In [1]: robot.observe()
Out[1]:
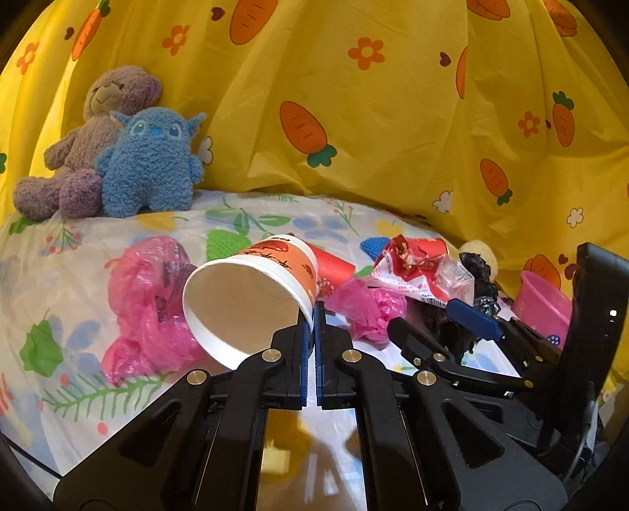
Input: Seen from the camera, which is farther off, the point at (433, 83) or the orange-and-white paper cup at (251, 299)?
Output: point at (433, 83)
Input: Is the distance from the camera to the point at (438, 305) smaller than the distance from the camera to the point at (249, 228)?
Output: Yes.
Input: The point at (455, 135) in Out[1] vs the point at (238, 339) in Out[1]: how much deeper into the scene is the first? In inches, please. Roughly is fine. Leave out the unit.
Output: 10
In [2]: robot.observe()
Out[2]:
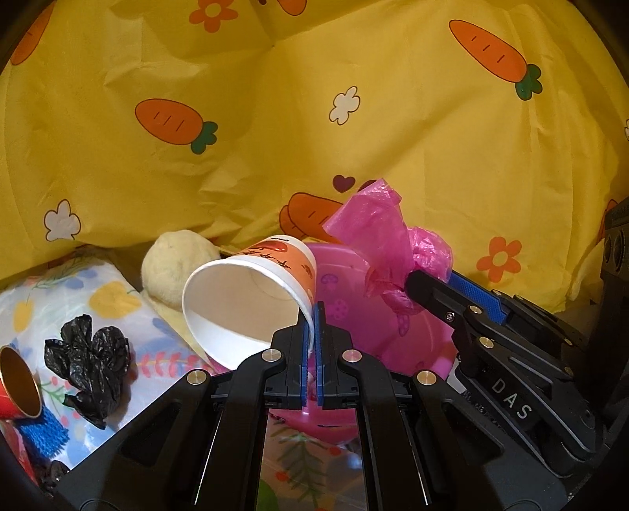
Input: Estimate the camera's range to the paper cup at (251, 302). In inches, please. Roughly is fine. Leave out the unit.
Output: 6
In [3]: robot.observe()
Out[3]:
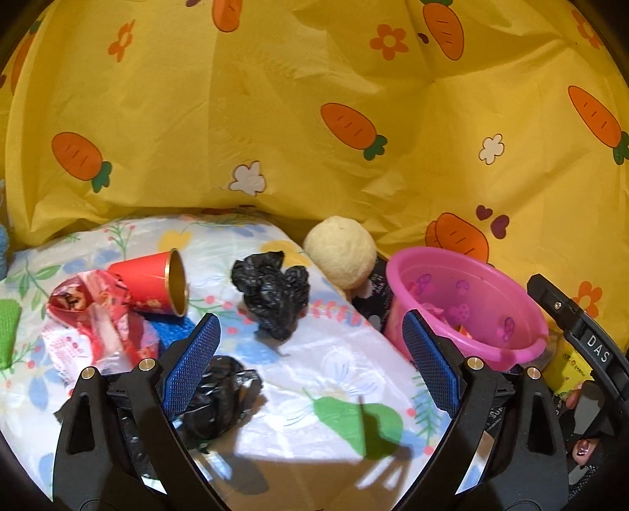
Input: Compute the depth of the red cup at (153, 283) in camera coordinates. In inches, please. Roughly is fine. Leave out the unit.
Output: 7
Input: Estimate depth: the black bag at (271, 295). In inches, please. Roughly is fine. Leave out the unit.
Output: 9
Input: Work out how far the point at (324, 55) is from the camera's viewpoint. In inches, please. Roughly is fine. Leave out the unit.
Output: 14
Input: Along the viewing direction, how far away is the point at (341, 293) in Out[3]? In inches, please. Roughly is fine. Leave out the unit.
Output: 17
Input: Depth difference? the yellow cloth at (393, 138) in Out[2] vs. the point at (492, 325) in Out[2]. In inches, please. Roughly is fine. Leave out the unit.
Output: 9
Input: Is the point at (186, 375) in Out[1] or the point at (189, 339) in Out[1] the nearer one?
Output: point at (186, 375) in Out[1]
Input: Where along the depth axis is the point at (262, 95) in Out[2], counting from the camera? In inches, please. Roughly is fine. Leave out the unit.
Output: 15
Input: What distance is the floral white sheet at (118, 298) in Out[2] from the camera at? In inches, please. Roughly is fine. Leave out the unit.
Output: 9
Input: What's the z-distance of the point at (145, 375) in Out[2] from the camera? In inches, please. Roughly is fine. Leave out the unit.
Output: 7
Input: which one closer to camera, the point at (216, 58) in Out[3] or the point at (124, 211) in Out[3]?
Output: point at (216, 58) in Out[3]
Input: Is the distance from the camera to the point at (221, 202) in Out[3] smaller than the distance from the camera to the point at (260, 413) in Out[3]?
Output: No.
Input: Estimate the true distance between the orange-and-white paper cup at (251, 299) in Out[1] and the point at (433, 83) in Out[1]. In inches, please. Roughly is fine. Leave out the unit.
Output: 19
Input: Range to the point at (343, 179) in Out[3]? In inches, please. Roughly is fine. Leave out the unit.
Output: 21
